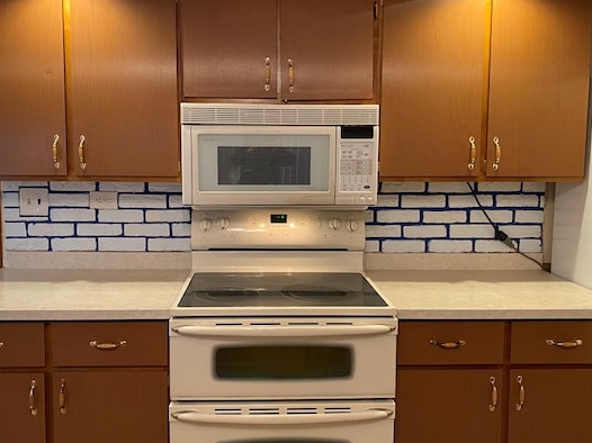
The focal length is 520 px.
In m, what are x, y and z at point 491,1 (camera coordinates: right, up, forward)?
(0.76, 0.85, 2.00)

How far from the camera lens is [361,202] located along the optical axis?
2049 mm

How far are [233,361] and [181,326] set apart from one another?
0.22 m

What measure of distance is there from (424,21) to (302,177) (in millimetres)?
768

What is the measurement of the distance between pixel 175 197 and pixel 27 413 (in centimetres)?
102

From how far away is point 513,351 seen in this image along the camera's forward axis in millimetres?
1850

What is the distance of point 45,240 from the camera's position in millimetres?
2325

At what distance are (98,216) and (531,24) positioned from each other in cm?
199

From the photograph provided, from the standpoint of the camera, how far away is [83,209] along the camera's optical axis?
2.32 meters

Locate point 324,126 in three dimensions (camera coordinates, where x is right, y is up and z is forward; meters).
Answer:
(0.11, 0.37, 2.00)

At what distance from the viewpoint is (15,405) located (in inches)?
70.0

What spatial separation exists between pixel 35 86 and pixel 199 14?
0.69 meters

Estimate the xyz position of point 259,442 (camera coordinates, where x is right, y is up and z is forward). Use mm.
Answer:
(-128, -769, 1818)

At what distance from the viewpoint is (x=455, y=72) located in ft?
6.63

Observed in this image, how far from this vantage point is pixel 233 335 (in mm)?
1750

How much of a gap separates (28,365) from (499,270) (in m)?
1.99

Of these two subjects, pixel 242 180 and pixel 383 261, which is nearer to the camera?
pixel 242 180

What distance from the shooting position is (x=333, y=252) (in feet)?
7.52

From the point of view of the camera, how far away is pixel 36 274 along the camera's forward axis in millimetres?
2210
